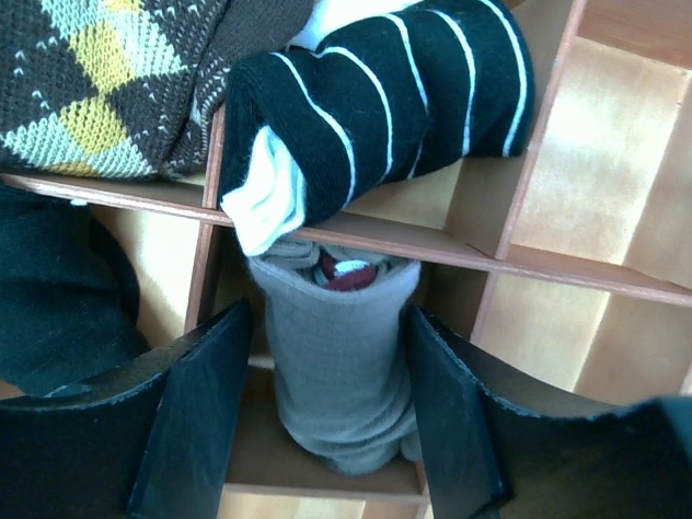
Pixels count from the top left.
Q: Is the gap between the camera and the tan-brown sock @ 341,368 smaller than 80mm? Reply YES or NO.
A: NO
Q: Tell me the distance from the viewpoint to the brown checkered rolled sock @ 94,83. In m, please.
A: about 0.092m
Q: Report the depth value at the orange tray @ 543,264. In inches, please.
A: about 5.3in
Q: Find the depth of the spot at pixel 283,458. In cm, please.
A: about 14.4cm
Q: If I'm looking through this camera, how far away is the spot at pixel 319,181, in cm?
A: about 9.8cm
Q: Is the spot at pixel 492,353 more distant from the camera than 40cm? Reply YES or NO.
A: NO
